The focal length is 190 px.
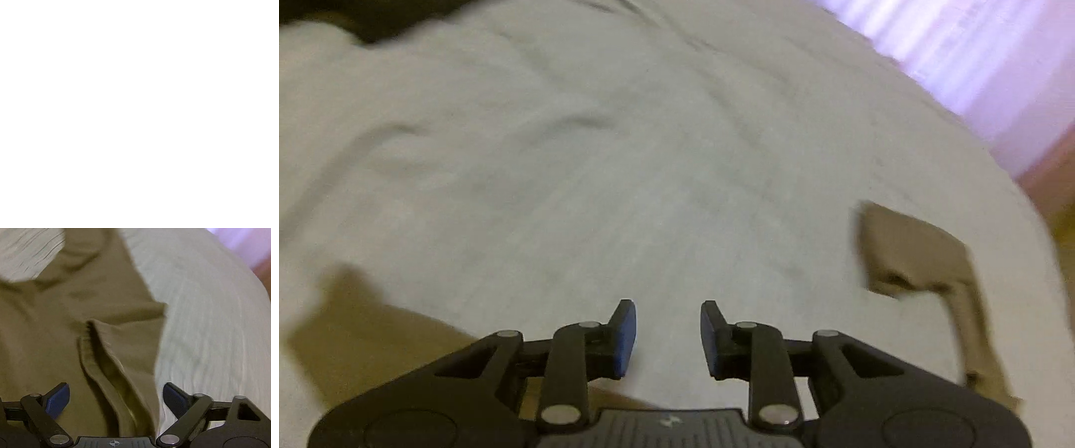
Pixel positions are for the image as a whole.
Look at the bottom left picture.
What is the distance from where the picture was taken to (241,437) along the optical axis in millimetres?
56

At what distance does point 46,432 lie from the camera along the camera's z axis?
5.8 cm

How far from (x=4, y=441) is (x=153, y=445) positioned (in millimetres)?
53

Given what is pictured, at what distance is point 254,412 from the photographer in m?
0.073

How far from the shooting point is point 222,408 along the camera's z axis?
0.279 ft

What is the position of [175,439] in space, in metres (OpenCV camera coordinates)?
(0.015, 0.036, 0.059)

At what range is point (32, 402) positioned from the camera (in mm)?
80

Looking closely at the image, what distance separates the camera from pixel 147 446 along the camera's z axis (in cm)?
5.6

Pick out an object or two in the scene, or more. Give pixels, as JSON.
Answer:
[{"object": "striped bedsheet", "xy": [210, 327]}, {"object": "tan garment", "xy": [19, 327]}]

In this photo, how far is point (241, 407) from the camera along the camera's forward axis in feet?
0.268

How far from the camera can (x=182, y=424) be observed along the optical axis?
7.0 centimetres

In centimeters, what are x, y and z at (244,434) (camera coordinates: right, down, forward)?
(4.5, 3.7, 5.7)
